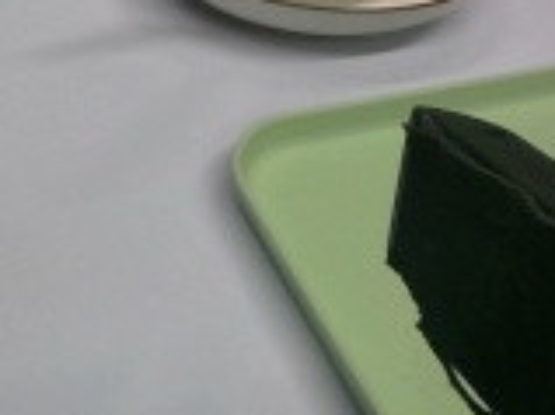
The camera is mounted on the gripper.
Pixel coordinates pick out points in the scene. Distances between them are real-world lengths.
**Question:** Can you measure the spot at (246, 294) to the spot at (26, 256)?
**Answer:** 75 mm.

**Question:** Report the depth value at the spot at (155, 357).
**Answer:** 233 mm.

**Question:** closer one? the spot at (246, 294) / the spot at (431, 43)
**Answer:** The spot at (246, 294).

**Question:** Is the spot at (12, 109) nearer than 170 mm to the camera or not? Answer yes or no.
**Answer:** No.

**Question:** Tell me how far it is between the spot at (431, 43) and the spot at (12, 109).
**Answer:** 206 mm.

**Question:** If I drew a straight line from the spot at (127, 47) to the spot at (155, 357), how long would it be?
**Answer:** 172 mm.

**Question:** depth of the spot at (315, 50)
**Answer:** 370 mm.

